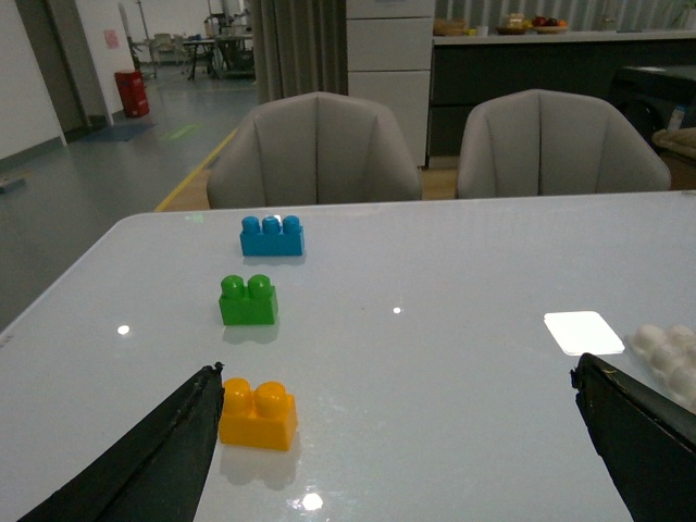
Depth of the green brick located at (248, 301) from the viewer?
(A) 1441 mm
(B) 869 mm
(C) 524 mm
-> C
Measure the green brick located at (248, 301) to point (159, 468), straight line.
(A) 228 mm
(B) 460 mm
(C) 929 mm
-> B
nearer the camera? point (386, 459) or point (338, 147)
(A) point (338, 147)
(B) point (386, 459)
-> B
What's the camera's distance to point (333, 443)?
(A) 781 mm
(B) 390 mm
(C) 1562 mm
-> B
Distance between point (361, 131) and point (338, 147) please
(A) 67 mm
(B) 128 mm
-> A
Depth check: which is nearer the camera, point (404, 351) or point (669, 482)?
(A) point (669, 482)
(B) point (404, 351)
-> A
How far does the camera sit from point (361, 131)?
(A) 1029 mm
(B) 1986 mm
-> A
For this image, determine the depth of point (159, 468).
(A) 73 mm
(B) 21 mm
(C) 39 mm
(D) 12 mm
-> A
